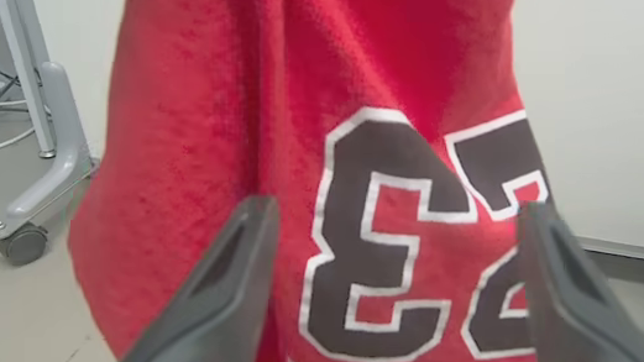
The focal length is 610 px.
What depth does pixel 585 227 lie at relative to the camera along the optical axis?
0.785 meters

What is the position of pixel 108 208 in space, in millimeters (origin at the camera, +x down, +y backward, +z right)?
(6, -151, -50)

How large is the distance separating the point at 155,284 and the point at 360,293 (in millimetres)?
51

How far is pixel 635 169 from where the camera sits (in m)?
0.716

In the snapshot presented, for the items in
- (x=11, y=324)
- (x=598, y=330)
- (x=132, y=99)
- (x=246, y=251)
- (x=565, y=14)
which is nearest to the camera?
(x=598, y=330)

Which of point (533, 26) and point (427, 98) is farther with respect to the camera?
point (533, 26)

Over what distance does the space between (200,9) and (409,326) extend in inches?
3.69

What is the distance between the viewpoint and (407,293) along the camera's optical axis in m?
0.155

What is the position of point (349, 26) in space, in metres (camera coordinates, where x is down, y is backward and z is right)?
(-0.034, -0.134, 0.006)

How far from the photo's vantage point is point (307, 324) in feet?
0.529

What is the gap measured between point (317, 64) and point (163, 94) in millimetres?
34

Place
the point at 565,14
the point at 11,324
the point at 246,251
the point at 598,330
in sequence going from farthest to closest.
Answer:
the point at 11,324, the point at 565,14, the point at 246,251, the point at 598,330

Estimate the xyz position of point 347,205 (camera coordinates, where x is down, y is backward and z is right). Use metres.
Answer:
(0.006, -0.147, 0.006)

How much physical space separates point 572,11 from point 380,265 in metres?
0.600

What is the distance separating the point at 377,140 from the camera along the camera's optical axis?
0.457 ft

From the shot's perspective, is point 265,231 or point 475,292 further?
point 475,292

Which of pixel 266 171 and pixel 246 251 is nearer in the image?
pixel 246 251

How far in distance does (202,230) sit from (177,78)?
3.7 cm

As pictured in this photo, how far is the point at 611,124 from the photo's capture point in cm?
69.6

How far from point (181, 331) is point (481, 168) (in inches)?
3.68

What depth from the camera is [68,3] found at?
87.4 centimetres

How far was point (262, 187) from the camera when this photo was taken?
0.149 metres

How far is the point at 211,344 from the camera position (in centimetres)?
7.9
